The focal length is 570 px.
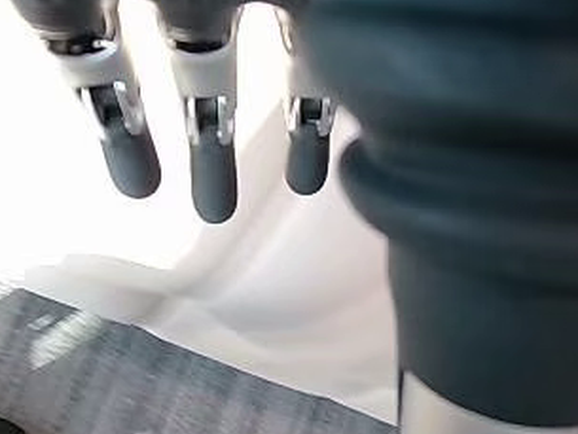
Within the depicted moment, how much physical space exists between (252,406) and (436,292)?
57.4 cm

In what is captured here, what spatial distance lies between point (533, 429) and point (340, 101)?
0.043m

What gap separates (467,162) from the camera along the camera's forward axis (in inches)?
2.20

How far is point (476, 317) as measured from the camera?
0.060 metres

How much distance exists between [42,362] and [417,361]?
545mm

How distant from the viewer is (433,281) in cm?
6.2

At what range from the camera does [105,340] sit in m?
0.558

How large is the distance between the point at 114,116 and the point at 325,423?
55.0cm

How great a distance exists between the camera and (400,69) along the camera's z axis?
2.13 inches

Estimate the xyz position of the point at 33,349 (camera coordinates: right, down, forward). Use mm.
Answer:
(-243, 126, 540)

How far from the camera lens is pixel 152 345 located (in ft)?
1.897

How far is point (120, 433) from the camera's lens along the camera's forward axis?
1.770 feet

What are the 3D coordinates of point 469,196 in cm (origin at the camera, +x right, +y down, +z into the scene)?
(1.8, -0.2, 5.6)

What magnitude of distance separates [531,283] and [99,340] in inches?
21.81

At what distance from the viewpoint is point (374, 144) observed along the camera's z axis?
0.062 meters

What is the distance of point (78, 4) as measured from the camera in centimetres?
9.5

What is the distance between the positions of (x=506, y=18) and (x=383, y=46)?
0.011m

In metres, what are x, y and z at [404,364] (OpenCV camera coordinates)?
(0.015, 0.019, 0.073)
